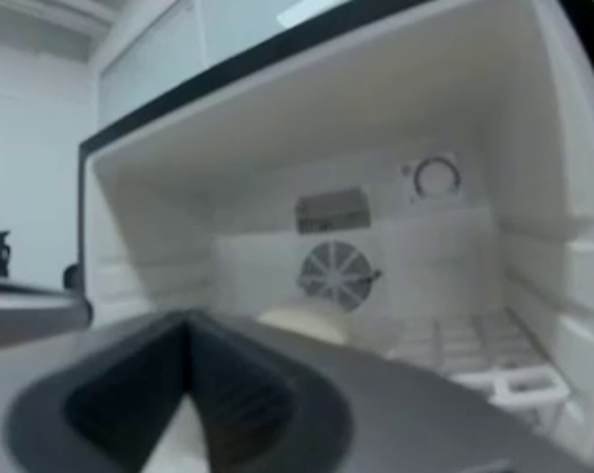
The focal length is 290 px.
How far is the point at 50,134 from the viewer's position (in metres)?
1.246

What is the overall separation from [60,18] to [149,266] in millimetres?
2138

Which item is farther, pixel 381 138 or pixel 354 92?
pixel 381 138

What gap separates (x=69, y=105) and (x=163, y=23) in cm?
91.0

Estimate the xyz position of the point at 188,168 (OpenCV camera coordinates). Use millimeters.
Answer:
(-111, -70, 280)

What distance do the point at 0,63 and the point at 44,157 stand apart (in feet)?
2.461

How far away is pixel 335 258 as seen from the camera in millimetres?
344

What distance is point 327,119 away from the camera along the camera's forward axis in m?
0.216

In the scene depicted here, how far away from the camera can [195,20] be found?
3.394 feet

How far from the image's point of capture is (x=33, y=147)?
1.148 meters

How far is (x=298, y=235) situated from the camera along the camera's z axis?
36.2 centimetres

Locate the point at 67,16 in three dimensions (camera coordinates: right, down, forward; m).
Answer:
(-1.412, -1.465, 1.110)

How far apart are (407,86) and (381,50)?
5.0 cm

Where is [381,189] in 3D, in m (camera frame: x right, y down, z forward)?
(0.092, -0.048, 0.324)

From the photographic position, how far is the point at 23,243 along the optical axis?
3.630ft

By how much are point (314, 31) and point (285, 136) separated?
113mm

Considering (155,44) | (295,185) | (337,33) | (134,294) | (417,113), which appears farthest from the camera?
(155,44)

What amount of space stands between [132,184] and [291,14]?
915mm

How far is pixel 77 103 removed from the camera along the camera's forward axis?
55.52 inches

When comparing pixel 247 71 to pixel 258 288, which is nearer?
pixel 247 71

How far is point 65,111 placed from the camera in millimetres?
1335

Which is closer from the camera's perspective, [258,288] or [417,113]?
[417,113]

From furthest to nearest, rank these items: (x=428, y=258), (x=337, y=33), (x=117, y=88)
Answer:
(x=117, y=88) > (x=428, y=258) > (x=337, y=33)
